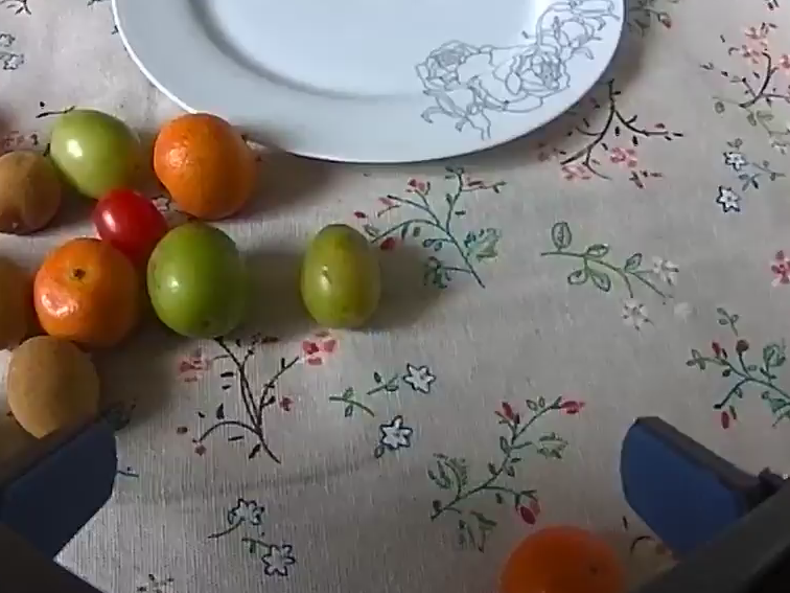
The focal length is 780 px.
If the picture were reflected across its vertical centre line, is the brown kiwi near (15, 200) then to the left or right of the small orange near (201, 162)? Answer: Right.
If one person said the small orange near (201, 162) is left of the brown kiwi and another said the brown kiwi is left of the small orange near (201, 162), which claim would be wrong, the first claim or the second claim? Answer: The first claim.
